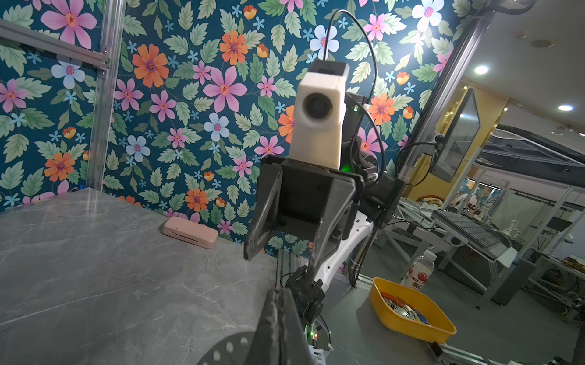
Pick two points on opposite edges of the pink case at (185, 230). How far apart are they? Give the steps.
True size ≈ 16.5 cm
Edge pixels: (164, 223), (215, 240)
Size in the image = sqrt((215 - 164)^2 + (240 - 223)^2) = 54 px
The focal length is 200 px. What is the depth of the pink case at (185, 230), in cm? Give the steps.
Depth = focal length * true size / size in the image = 200 * 16.5 / 54 = 61.1 cm
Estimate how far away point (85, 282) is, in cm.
42.9
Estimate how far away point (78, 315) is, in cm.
37.4
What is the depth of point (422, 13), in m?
0.59
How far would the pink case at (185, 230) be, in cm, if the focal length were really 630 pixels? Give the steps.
Depth = focal length * true size / size in the image = 630 * 16.5 / 54 = 192.5 cm
